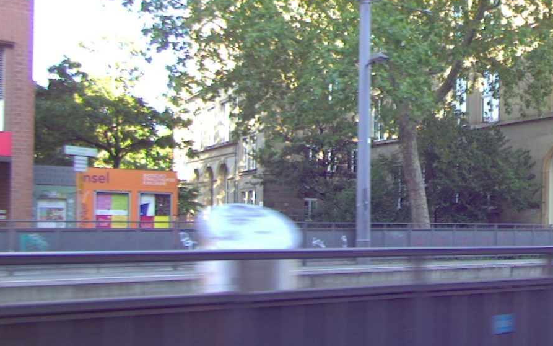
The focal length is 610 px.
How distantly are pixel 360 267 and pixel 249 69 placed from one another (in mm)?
8138

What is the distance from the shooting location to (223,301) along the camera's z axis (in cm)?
964

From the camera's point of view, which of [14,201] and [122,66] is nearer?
[14,201]

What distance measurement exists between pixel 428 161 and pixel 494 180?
3904 millimetres

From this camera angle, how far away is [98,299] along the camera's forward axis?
9915 mm

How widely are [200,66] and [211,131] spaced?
2867 centimetres

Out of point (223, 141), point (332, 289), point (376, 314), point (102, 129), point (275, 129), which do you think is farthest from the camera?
point (223, 141)

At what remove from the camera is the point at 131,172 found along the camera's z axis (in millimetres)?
24802

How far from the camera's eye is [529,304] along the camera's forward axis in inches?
356

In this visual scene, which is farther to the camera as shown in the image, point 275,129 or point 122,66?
point 122,66

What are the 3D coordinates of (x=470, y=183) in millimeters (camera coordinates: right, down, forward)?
(8938, 458, 27160)

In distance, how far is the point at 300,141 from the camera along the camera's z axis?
110ft

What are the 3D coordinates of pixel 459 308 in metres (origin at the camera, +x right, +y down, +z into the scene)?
(2.74, 1.95, 8.77)

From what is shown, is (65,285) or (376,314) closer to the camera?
(376,314)

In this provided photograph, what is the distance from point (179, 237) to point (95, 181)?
12.6 m

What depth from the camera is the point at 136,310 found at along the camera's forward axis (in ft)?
29.7

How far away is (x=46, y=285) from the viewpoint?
977 centimetres

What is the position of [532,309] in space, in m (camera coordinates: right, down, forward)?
(3.86, 1.97, 8.63)

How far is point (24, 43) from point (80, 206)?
6.19m

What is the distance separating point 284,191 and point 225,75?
1968 cm

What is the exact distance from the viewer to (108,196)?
2465 centimetres

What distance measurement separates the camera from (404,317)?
26.3 ft

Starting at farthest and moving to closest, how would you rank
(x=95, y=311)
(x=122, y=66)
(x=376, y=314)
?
(x=122, y=66)
(x=95, y=311)
(x=376, y=314)
